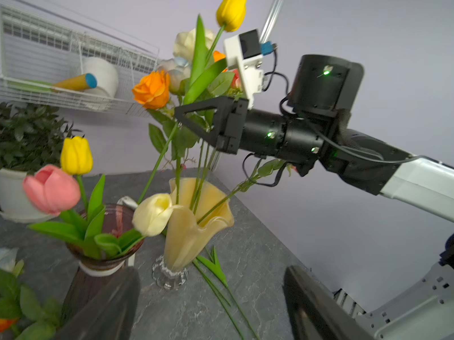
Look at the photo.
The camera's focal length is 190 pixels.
**please estimate depth for the leafy tulip located at (76, 156)
A rough figure will do.**
9 inches

**I want to know how far the pink tulip located at (51, 188) is from the camera. A rough figure will do.**
7 inches

